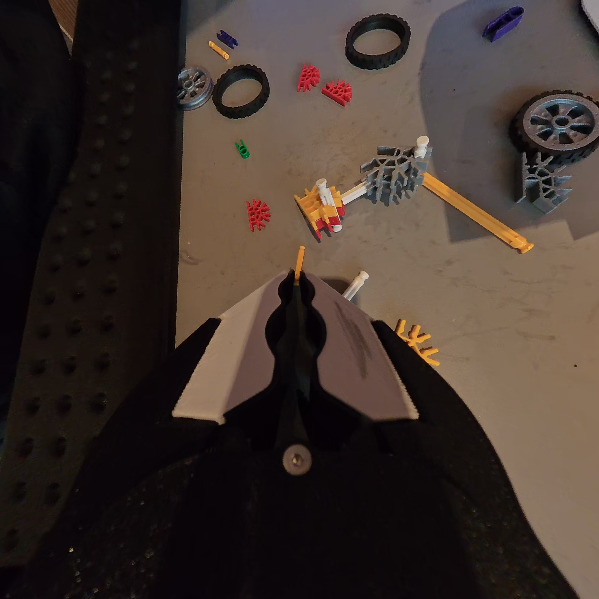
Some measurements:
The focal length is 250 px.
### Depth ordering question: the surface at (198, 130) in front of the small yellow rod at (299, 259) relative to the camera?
nope

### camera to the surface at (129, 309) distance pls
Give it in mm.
The camera is 148 mm from the surface at (129, 309).

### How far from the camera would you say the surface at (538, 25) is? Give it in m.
It's about 0.167 m away.

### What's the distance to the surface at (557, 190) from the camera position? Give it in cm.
13.5 cm.

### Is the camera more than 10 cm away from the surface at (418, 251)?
yep

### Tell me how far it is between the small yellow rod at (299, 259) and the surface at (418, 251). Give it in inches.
About 2.8 in.

